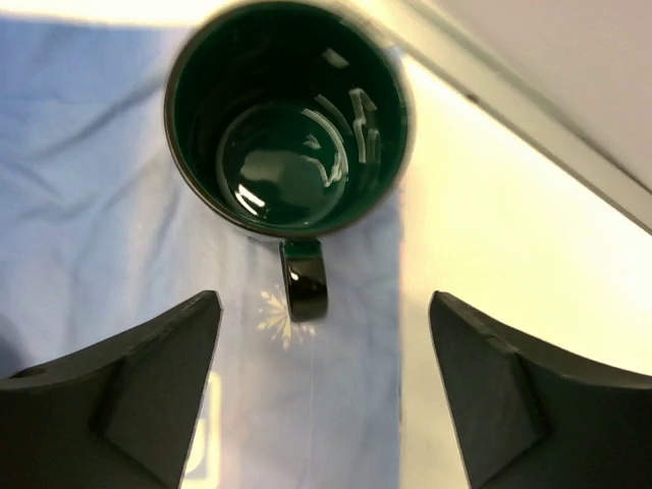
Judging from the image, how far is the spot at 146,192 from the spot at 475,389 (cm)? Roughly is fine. 18 cm
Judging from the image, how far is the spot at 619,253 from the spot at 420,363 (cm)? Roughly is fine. 15 cm
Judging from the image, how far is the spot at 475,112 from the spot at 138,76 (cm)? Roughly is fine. 19 cm
